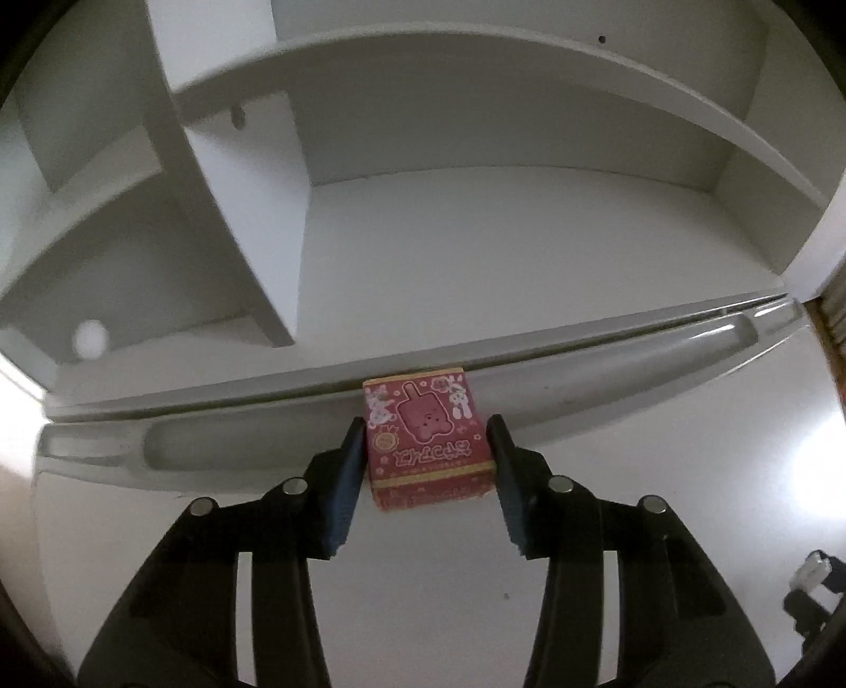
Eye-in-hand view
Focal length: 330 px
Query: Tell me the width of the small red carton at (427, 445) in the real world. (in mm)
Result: 41 mm
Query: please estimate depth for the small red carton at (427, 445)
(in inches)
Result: 4.2 in
